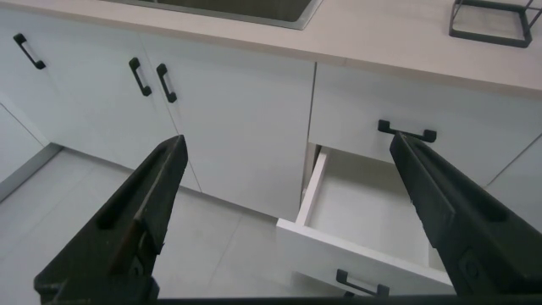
Who's closer to the camera, the open drawer at pixel (x=364, y=203) or the spot at (x=320, y=285)?
open drawer at pixel (x=364, y=203)

Give the 3D distance separating the spot at (x=365, y=175) and the open drawer at pixel (x=364, y=203). Measure in inches.
3.5

Of the two, the spot at (x=27, y=266) and the spot at (x=20, y=195), which one is farther back?
spot at (x=20, y=195)

What's the camera-distance offset of the spot at (x=227, y=138) beyond the spot at (x=354, y=280)? Measure in inches.
7.1

Let me know whether the spot at (x=365, y=175) is farther from the camera than 70 inches. Write 1 for yes and 0 for no.
0

Guess how far the spot at (x=287, y=192) is from the lens. Measure in inches.
33.0

Estimate the true distance between the spot at (x=227, y=138) and the spot at (x=354, y=280). Measure in inches.
17.5

